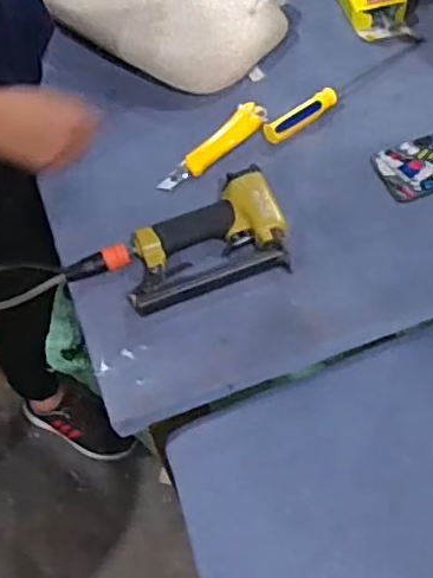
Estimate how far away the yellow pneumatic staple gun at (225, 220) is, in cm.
80.5
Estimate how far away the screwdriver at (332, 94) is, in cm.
92.5
